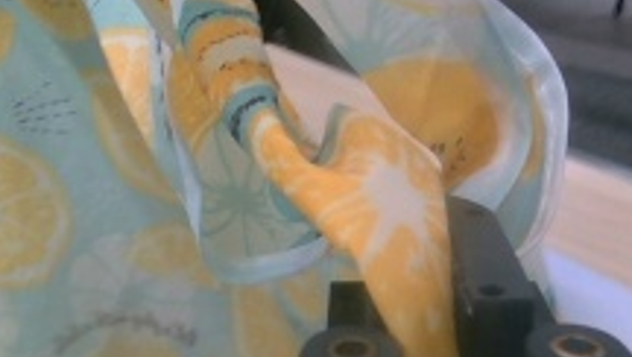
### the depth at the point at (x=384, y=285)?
8.6 centimeters

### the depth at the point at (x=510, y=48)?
13.5 centimeters

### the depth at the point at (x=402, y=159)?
11.6 centimeters

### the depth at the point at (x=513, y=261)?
8.5 centimeters

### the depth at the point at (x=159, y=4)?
13.6 centimeters

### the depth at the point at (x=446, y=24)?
13.6 centimeters

